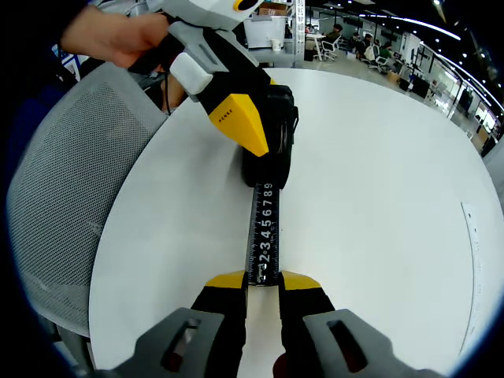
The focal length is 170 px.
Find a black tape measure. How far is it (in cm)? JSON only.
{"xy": [263, 256], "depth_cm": 12.0}
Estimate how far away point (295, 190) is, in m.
0.166
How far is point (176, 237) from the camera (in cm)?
14.8
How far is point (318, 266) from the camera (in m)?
0.125
